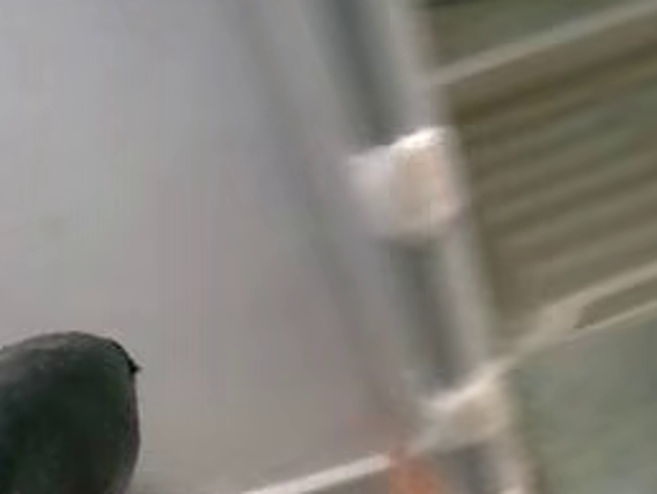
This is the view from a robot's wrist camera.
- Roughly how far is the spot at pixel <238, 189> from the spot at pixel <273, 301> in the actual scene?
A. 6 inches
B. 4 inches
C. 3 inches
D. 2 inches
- B
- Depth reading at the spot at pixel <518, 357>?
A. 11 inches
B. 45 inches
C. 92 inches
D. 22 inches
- D
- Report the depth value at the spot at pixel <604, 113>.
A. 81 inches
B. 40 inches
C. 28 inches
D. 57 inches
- C
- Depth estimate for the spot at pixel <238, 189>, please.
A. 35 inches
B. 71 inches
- A
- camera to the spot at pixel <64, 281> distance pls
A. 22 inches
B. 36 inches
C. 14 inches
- B
